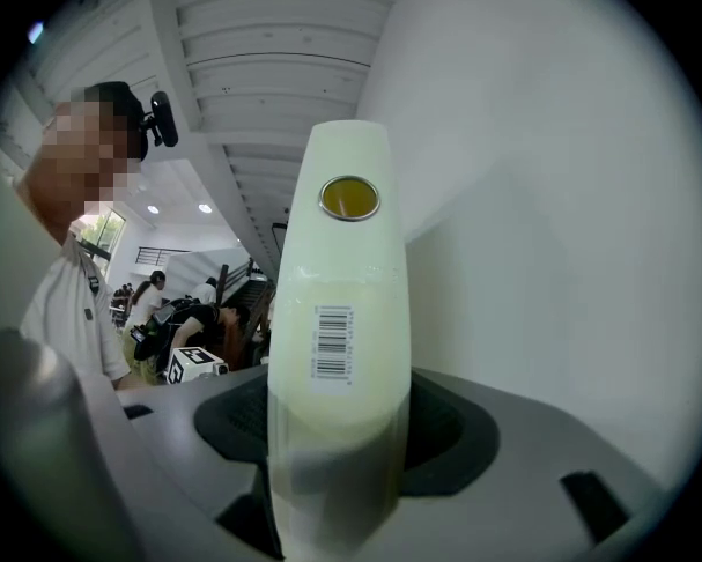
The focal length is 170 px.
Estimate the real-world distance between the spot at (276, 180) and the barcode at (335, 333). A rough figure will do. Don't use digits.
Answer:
Seven feet.
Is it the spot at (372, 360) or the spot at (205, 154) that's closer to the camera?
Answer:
The spot at (372, 360).
